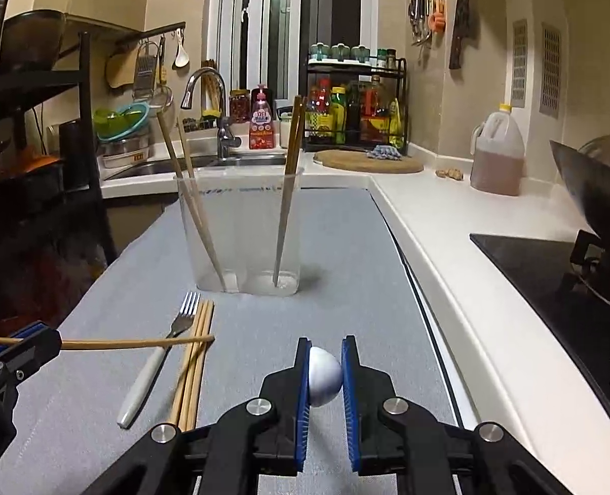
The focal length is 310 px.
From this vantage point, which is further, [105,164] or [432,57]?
[105,164]

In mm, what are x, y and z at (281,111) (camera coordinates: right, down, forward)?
(-112, -614, 1309)

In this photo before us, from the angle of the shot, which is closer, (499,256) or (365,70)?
(499,256)

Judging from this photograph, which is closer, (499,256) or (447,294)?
(447,294)

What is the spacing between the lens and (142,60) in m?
1.139

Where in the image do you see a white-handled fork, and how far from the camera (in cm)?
(158, 361), 28.3 cm

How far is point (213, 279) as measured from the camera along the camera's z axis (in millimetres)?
405

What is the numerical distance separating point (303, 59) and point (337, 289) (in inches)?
49.38

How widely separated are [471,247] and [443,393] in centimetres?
24.0

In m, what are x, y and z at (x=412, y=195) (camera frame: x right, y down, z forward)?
(0.230, -0.116, 0.640)

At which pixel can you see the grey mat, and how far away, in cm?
(340, 264), 45.9 cm

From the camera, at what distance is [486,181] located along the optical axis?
717 mm

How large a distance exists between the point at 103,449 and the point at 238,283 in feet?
0.871

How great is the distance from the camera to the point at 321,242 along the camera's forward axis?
1.735ft

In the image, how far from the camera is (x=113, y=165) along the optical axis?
3.775 feet

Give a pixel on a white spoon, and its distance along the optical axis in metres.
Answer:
(324,375), 0.114 metres

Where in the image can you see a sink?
(158,168)

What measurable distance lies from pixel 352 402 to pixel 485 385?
0.183m

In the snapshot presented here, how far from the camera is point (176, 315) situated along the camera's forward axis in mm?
356

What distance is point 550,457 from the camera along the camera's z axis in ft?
0.379

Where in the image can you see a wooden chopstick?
(133,342)

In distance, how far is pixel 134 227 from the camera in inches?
34.82
